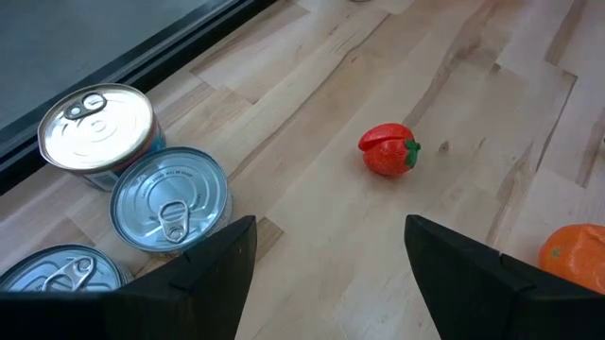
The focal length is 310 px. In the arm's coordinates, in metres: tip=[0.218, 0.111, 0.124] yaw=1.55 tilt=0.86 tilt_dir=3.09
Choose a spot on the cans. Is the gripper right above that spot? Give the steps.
Cans: pixel (170, 200)
Going straight down, the gripper lands at: (312, 288)
Offset right in the image ~ -0.106 m
Offset up in the image ~ 0.056 m
Image right, in the arm's axes = (cos(yaw), sin(yaw)) = (cos(1.55), sin(1.55)) = (0.021, 1.000)
Image up, in the arm's axes = (-sin(yaw), cos(yaw)) = (-1.000, 0.021)
Move = offset right * image right + offset up * image up = -0.106 * (0.021, 1.000) + 0.056 * (-1.000, 0.021) = (-0.058, -0.105) m
Goal = tip + move = (0.218, 0.111) + (-0.058, -0.105) = (0.160, 0.006) m
Distance to move = sqrt((-0.058)**2 + (-0.105)**2) = 0.120 m
Lined up (within 0.02 m)? 0.120 >= 0.02, so no
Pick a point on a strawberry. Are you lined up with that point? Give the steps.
Strawberry: pixel (388, 151)
Going straight down, the gripper lands at: (312, 288)
Offset right in the image ~ 0.063 m
Offset up in the image ~ 0.102 m
Image right, in the arm's axes = (cos(yaw), sin(yaw)) = (cos(1.55), sin(1.55)) = (0.021, 1.000)
Image up, in the arm's axes = (-sin(yaw), cos(yaw)) = (-1.000, 0.021)
Move = offset right * image right + offset up * image up = 0.063 * (0.021, 1.000) + 0.102 * (-1.000, 0.021) = (-0.101, 0.065) m
Goal = tip + move = (0.218, 0.111) + (-0.101, 0.065) = (0.117, 0.176) m
Distance to move = sqrt((-0.101)**2 + 0.065**2) = 0.120 m
Lined up (within 0.02 m)? 0.120 >= 0.02, so no
